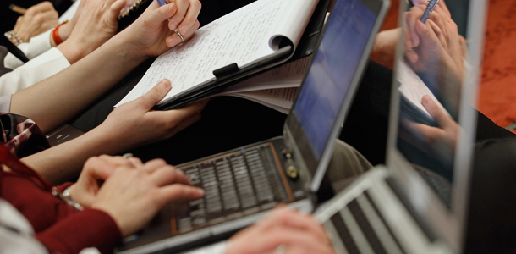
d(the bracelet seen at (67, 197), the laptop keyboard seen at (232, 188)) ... 23.7 cm
